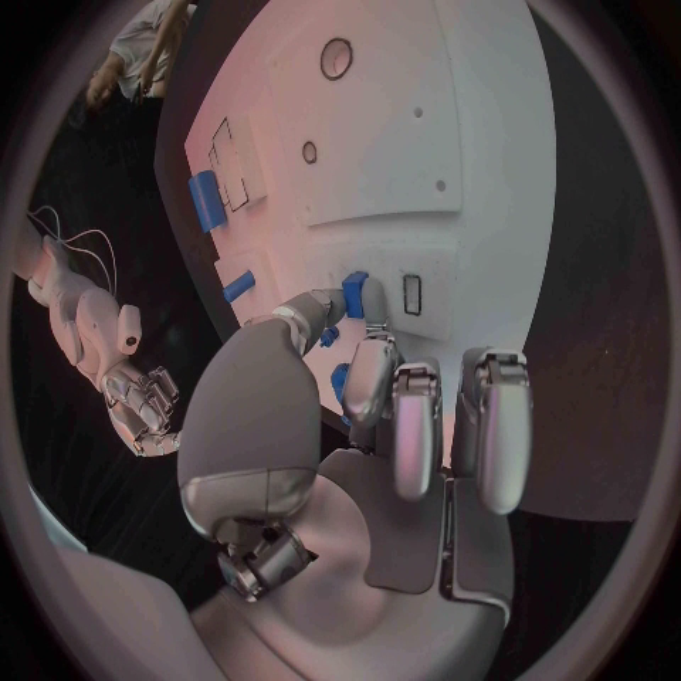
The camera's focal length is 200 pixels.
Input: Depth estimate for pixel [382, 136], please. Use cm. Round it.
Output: about 8 cm
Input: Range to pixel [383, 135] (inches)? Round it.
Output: about 3 in
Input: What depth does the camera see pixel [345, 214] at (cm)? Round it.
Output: about 12 cm
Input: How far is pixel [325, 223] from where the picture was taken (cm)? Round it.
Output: about 14 cm
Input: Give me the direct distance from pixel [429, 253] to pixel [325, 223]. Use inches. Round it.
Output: about 3 in
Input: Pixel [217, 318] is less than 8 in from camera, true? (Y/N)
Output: N
